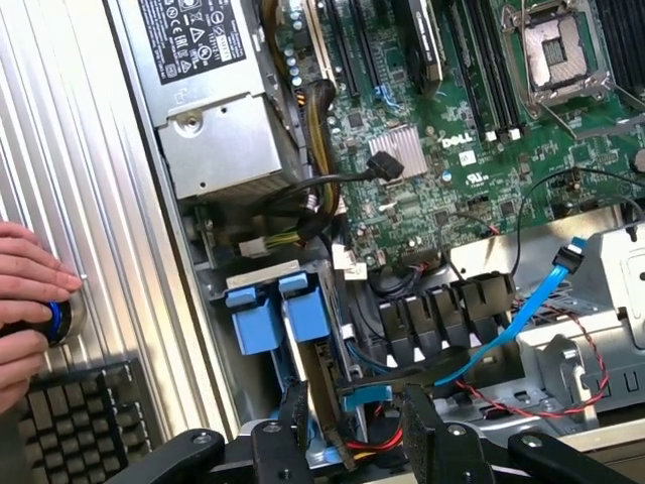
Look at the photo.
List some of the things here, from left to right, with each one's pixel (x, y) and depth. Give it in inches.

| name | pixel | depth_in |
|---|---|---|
| black keyboard | [85, 427] | 15.0 |
| black power connector | [385, 166] | 11.5 |
| silver heatsink | [403, 143] | 13.9 |
| green motherboard | [523, 95] | 13.8 |
| red wire | [581, 407] | 8.5 |

